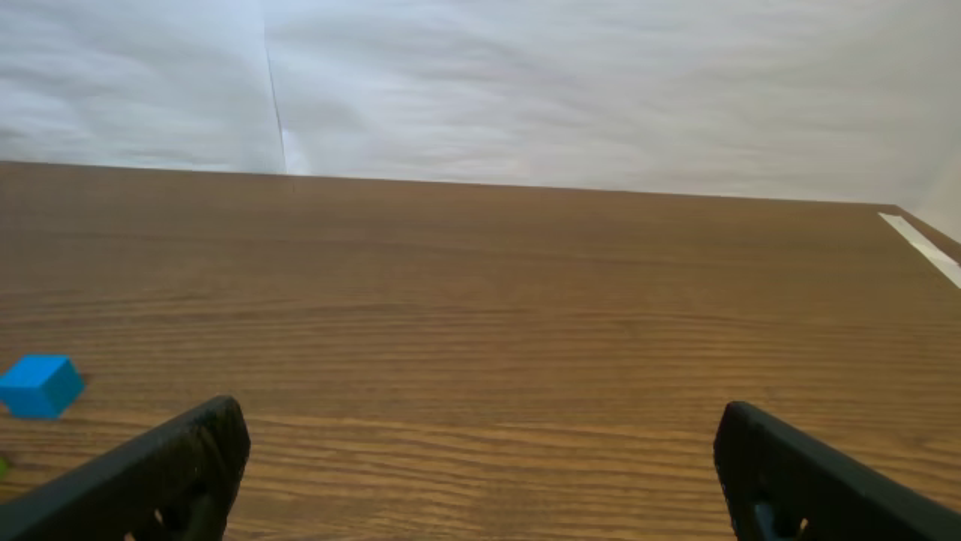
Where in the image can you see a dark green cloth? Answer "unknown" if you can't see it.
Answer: unknown
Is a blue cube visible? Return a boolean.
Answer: true
